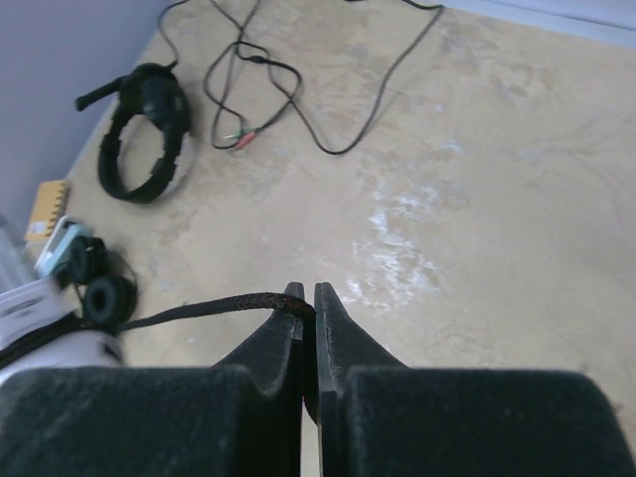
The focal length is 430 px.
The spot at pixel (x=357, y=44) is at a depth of 51.8cm.
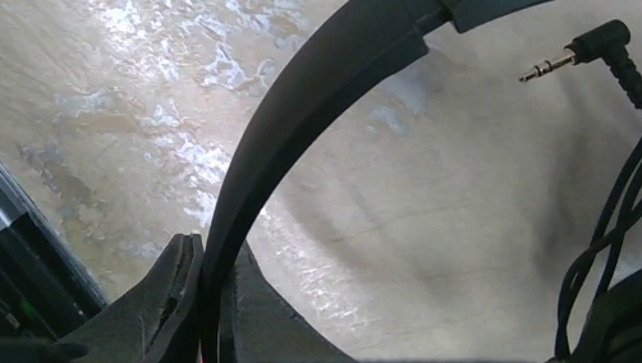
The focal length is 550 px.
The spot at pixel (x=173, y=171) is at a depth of 20.9cm.
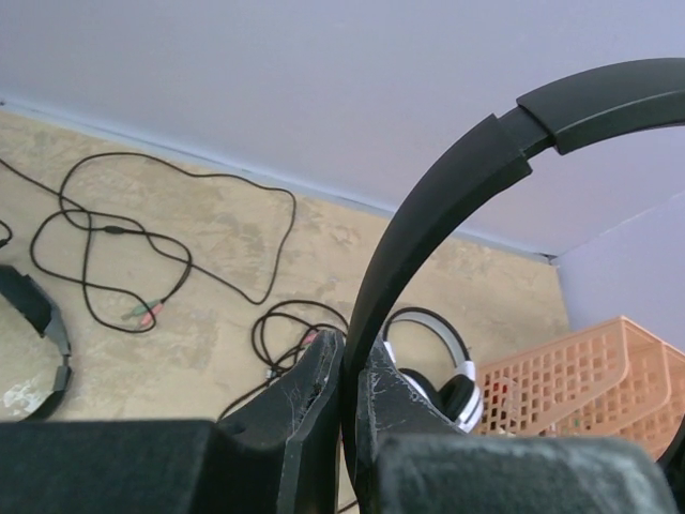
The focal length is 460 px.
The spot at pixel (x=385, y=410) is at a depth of 8.1cm.
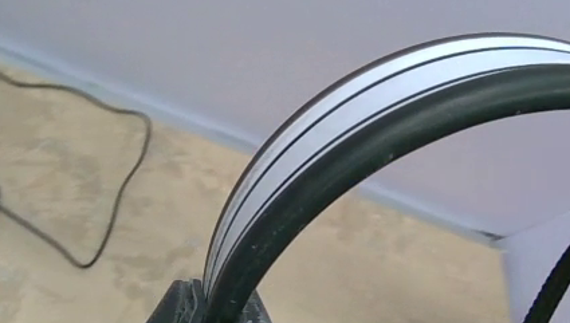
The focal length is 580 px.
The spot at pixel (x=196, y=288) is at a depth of 12.9cm.
